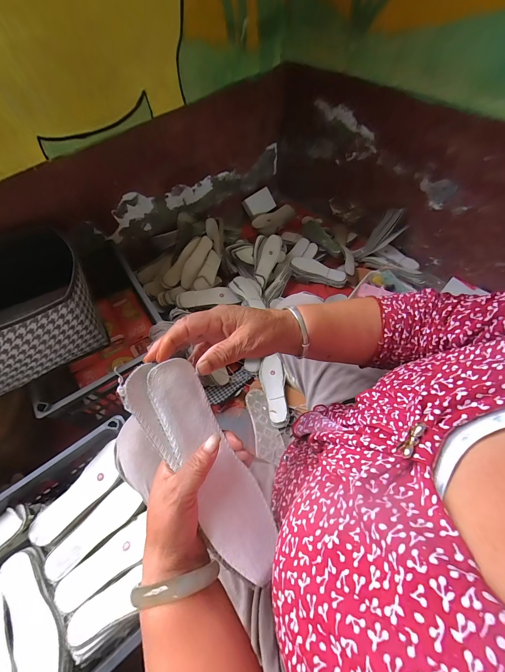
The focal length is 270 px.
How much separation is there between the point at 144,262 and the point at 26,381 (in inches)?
25.13

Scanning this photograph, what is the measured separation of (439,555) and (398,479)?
2.12 inches

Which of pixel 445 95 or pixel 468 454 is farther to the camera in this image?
pixel 445 95

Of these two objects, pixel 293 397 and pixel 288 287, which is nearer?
pixel 293 397

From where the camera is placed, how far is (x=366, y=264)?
1132 mm

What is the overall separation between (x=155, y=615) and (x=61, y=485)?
54.8cm

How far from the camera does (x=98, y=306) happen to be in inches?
38.65

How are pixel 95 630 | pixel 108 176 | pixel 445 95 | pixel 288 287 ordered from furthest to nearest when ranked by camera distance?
pixel 288 287 > pixel 108 176 > pixel 445 95 > pixel 95 630

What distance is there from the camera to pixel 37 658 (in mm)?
446

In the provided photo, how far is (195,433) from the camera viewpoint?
0.890ft

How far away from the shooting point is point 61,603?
0.483 meters

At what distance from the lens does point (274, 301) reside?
3.166ft

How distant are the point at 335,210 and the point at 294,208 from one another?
0.670 feet

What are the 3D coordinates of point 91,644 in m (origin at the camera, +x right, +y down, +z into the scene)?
(-0.265, 0.510, 0.448)

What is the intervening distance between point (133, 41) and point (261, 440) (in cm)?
121.1

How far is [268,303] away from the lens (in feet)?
3.225

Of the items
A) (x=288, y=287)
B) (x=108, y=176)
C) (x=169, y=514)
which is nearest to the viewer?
(x=169, y=514)

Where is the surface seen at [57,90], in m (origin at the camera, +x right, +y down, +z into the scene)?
(-0.495, -0.624, 0.690)

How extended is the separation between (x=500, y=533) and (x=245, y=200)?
4.760 ft

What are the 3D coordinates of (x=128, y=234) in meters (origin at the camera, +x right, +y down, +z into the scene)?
(-0.470, -0.386, 1.031)

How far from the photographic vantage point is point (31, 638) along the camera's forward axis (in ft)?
1.512

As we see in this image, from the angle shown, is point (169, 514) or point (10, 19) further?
point (10, 19)

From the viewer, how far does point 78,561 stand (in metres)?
0.515
